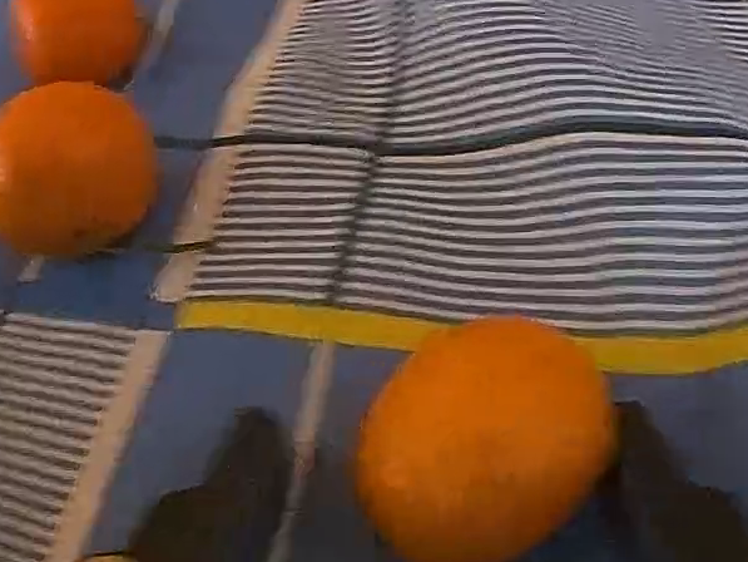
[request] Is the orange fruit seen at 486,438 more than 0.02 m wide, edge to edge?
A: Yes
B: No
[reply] A: Yes
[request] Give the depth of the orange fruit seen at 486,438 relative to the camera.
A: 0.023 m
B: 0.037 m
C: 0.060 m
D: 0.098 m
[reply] D: 0.098 m
